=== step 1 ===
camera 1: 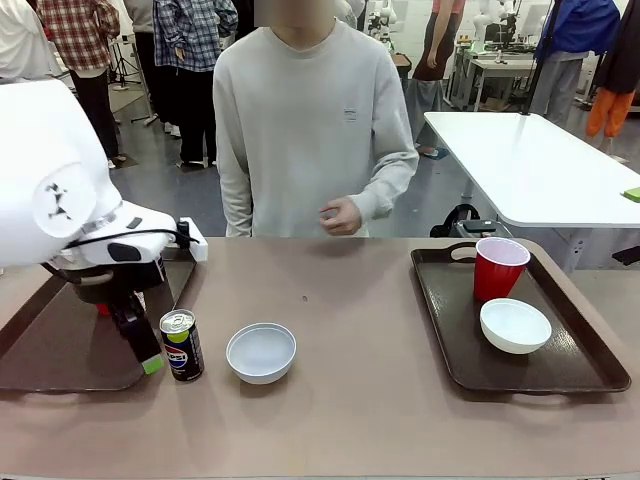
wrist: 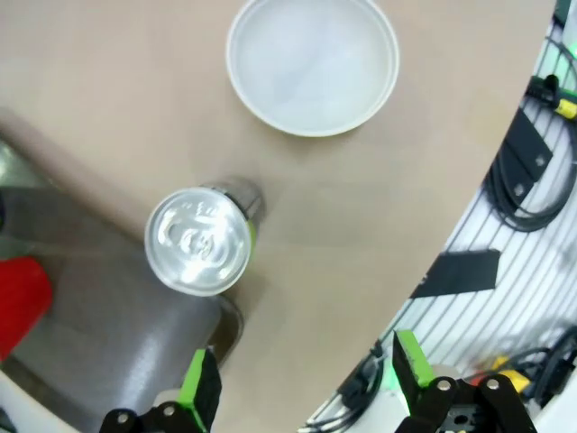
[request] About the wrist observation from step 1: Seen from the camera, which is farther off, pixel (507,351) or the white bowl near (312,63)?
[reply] Pixel (507,351)
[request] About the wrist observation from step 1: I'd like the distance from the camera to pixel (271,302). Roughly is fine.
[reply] 26 cm
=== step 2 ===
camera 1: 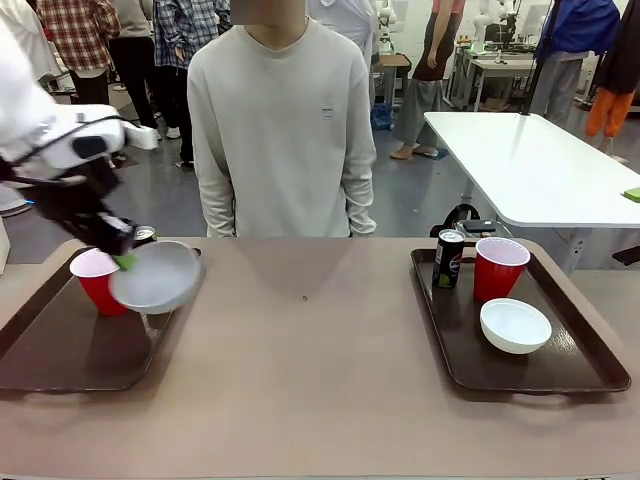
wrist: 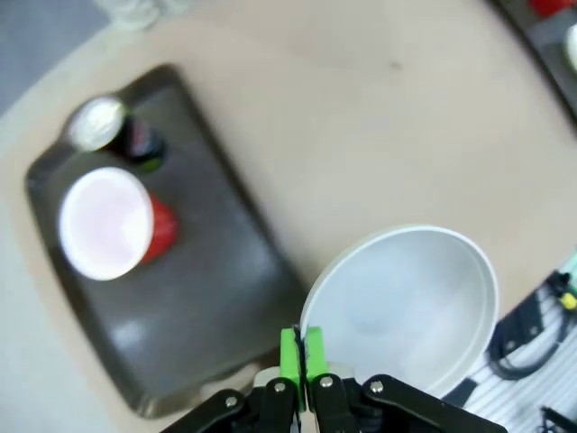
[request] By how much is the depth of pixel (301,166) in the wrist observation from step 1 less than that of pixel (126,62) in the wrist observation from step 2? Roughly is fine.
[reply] 14 cm
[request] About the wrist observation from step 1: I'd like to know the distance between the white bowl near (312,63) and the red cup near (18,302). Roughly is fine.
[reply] 31 cm
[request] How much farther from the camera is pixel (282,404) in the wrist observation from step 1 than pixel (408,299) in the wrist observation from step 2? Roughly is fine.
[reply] 12 cm
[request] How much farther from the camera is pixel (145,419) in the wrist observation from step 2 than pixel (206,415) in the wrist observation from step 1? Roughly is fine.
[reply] 26 cm
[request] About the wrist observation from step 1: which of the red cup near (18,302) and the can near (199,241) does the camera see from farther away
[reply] The red cup
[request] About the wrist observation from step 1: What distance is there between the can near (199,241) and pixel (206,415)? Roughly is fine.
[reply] 6 cm
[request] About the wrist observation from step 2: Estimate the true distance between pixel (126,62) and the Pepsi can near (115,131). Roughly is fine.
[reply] 19 cm
